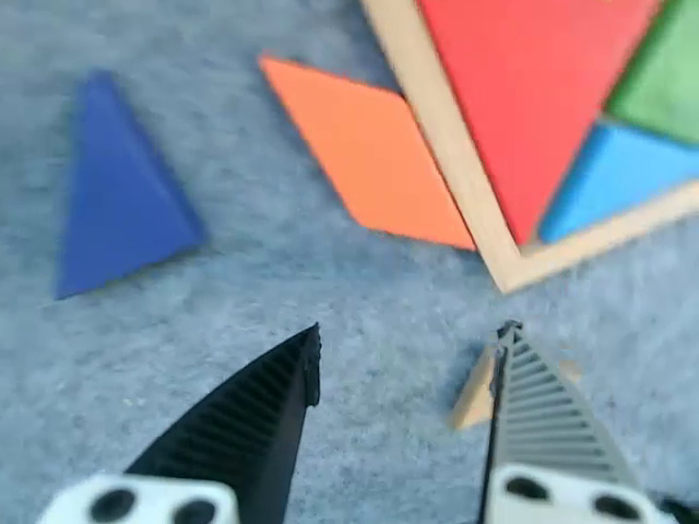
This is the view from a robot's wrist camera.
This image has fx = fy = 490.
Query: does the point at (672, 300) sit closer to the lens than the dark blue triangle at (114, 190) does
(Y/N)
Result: N
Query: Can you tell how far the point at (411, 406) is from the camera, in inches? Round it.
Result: It's roughly 7 inches from the lens.
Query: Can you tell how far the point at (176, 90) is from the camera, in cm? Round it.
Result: Roughly 12 centimetres.
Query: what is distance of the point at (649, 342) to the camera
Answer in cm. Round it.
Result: It's roughly 17 centimetres from the lens.
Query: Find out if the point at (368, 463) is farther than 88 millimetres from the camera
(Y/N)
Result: Y
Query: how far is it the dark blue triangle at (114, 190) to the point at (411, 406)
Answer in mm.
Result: About 118 millimetres, straight-line.
